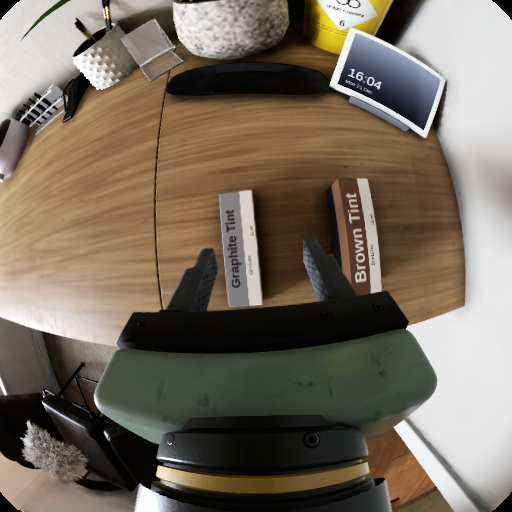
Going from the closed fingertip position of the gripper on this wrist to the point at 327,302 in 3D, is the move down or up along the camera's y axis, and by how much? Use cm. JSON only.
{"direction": "down", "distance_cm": 1.9}

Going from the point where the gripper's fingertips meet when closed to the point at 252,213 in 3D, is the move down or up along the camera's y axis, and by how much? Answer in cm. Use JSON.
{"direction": "up", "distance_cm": 4.2}

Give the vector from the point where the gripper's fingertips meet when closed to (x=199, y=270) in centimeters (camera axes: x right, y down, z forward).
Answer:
(-3.9, 1.1, -3.2)

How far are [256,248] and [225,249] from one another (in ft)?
0.104

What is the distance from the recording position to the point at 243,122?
23.8 centimetres

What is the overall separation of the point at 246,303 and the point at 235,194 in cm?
11.4

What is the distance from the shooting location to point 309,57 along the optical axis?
23.5cm

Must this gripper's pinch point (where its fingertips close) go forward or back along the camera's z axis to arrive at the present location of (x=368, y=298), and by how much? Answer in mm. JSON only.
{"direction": "back", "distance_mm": 92}

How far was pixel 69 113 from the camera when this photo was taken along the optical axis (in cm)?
25.6

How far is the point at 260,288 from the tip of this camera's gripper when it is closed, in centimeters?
5.8

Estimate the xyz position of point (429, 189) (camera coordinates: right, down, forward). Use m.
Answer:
(0.252, -0.097, 0.221)

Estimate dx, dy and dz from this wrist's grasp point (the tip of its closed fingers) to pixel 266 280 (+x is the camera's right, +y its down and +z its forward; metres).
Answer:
(0.009, 0.029, 0.068)

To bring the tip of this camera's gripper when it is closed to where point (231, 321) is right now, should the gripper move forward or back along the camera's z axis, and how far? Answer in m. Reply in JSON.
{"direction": "back", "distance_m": 0.092}

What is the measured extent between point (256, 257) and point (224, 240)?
0.037 metres

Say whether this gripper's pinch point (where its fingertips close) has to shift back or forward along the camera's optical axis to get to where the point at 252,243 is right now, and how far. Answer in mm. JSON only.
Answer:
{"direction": "forward", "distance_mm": 47}

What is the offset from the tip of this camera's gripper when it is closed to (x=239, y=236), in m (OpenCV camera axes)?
(-0.019, -0.018, 0.048)

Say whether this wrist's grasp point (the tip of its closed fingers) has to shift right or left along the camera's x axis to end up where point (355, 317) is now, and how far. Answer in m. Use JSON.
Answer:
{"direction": "right", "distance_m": 0.032}

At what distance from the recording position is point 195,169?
24.0 centimetres

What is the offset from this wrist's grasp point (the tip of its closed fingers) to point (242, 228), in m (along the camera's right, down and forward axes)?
(-0.016, -0.026, 0.048)

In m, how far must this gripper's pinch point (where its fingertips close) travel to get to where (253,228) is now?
0.055
